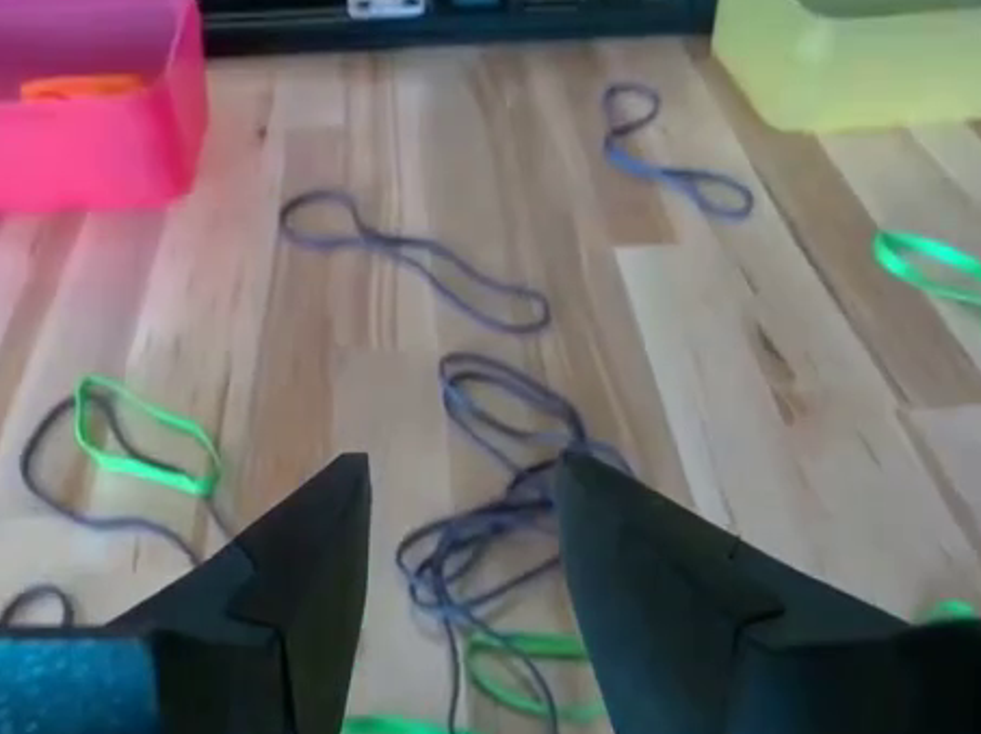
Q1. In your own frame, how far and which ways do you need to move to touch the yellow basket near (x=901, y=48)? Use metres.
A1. right by 0.24 m, up by 0.09 m, forward by 0.29 m

